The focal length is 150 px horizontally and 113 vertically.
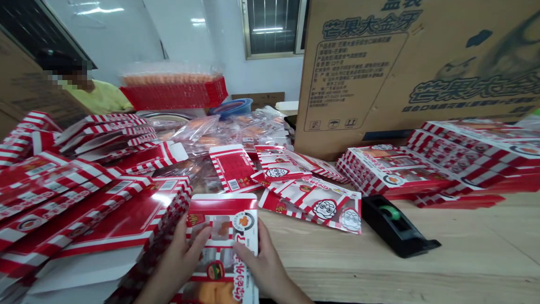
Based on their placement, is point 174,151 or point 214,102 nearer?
point 174,151

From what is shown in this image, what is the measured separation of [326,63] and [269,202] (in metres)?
0.46

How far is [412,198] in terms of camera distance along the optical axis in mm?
452

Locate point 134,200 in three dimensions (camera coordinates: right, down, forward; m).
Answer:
(-0.269, 0.129, 0.261)

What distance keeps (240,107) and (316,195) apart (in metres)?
0.79

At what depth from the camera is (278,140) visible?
658 mm

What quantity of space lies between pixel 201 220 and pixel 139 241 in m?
0.09

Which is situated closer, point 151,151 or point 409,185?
point 409,185

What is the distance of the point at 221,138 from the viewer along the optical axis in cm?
57.5

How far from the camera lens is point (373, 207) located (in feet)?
1.23

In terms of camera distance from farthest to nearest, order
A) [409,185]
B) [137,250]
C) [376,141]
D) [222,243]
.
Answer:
[376,141] → [409,185] → [222,243] → [137,250]

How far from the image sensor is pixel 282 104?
3.732 feet

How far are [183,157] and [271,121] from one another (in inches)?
21.89

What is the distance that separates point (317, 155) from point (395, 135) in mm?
262

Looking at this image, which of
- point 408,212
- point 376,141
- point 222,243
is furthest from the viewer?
point 376,141

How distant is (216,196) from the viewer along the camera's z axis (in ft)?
0.92

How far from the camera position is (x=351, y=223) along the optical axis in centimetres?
34.7

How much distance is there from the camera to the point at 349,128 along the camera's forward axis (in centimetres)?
50.8

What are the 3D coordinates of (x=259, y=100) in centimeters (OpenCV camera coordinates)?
(-14.7, -87.0, 192.7)

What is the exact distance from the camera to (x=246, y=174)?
1.535 ft

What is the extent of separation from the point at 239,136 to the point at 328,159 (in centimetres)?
40.3

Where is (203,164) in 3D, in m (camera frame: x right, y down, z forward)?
(-0.254, 0.061, 0.531)
